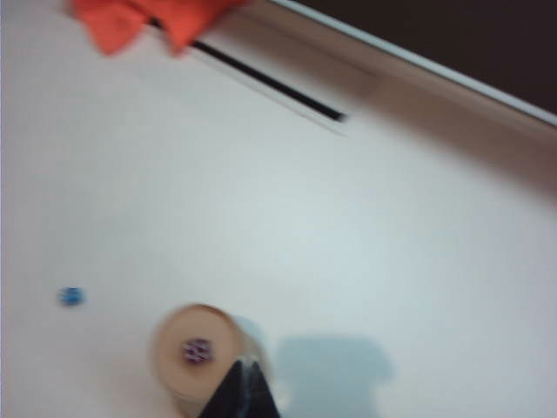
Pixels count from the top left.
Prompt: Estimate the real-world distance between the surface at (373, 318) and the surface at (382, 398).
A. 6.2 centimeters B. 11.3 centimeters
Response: A

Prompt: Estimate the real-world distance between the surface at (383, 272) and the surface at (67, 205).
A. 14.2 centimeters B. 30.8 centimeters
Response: B

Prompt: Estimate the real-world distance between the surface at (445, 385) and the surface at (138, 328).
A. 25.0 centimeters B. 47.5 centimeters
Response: A

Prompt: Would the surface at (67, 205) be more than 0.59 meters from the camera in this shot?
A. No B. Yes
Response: A

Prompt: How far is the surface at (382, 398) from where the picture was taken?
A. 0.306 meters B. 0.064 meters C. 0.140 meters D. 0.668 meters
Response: A

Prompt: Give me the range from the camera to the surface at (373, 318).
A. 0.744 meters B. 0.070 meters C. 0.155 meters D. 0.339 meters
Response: D

